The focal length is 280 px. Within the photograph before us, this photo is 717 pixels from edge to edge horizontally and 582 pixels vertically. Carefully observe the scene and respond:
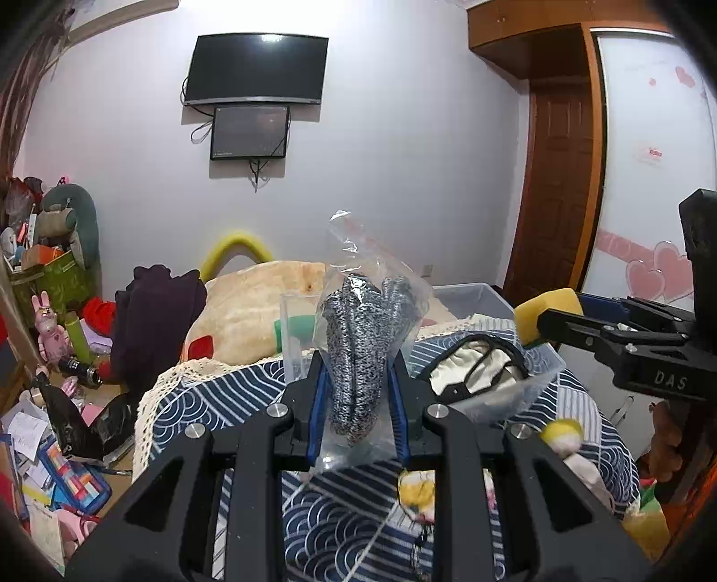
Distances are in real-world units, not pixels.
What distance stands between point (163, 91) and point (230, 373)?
1540 millimetres

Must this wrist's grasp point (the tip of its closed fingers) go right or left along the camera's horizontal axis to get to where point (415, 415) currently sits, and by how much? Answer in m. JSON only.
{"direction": "right", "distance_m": 0.018}

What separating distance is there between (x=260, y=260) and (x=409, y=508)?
1.466m

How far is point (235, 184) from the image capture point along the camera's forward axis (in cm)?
125.6

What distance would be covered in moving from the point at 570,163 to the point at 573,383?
1.999 metres

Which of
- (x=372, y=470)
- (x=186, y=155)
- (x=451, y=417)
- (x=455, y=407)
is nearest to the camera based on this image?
(x=451, y=417)

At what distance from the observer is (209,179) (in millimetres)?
1188

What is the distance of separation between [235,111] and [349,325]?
1.419 metres

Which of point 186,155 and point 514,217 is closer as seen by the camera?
point 186,155

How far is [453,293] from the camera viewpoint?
0.318 metres

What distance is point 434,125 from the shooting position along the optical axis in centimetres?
150.6

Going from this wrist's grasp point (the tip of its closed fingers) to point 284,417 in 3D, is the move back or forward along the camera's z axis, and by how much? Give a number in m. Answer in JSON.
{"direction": "back", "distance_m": 0.058}

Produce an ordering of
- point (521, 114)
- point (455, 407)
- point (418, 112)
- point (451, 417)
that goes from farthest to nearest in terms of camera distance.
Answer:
point (521, 114), point (418, 112), point (455, 407), point (451, 417)

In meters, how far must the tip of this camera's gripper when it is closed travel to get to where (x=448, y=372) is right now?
0.173

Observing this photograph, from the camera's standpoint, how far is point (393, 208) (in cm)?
165.2

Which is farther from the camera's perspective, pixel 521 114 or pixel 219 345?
pixel 521 114

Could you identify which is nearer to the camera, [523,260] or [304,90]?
[304,90]

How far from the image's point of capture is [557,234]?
163.5 centimetres

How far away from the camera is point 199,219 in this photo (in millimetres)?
1250

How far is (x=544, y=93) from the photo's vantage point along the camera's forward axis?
1.425 meters

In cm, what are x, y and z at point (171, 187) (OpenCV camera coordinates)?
(-97.0, -52.7, 111.9)

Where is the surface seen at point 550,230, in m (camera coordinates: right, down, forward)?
(1.456, -0.446, 1.700)

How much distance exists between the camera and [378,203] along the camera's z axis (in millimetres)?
1604

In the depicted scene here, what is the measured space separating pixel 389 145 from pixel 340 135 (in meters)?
0.307

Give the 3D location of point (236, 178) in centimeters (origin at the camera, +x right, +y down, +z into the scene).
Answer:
(-63.2, -57.3, 124.8)

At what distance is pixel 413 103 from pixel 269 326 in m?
1.586

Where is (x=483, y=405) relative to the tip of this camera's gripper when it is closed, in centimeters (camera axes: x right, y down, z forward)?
(9.4, 5.2, 4.8)
